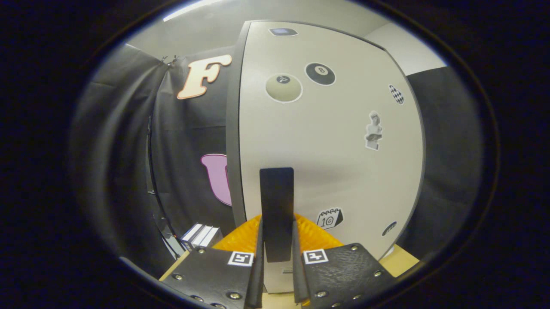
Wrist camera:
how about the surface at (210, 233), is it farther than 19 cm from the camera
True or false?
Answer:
true
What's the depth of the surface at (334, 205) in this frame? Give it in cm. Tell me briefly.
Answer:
16.4 cm from the camera.
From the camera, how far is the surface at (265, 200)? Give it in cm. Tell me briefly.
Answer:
Its depth is about 13.3 cm.
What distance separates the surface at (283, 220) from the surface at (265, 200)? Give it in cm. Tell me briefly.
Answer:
That's roughly 3.4 cm.
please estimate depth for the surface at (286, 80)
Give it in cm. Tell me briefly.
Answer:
Its depth is about 14.4 cm.
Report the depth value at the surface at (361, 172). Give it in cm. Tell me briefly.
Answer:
Looks like 16.4 cm.
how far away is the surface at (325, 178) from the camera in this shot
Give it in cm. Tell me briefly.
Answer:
That's 15.9 cm.
